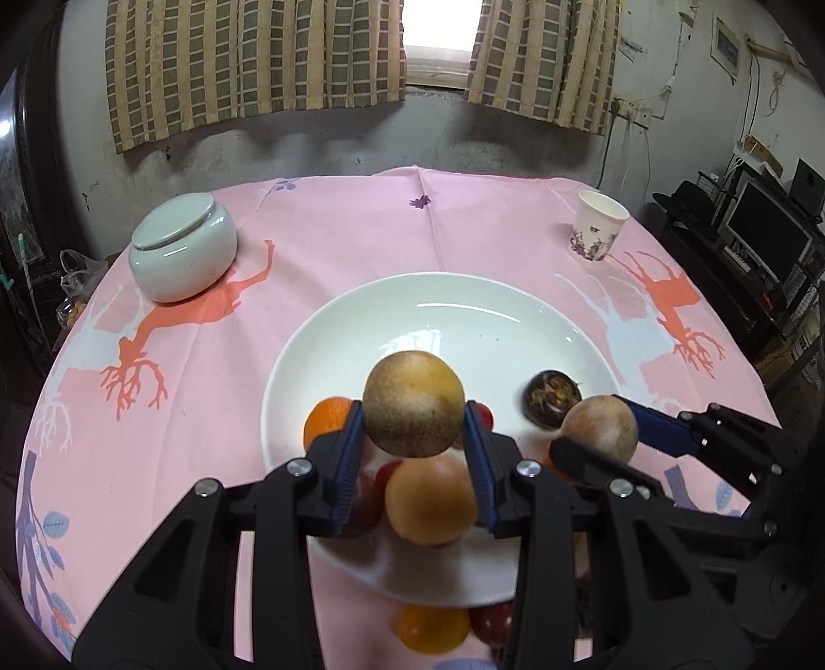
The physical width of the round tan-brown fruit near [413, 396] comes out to 35 mm.
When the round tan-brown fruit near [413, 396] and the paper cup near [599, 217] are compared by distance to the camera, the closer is the round tan-brown fruit.
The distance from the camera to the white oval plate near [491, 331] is 271 mm.
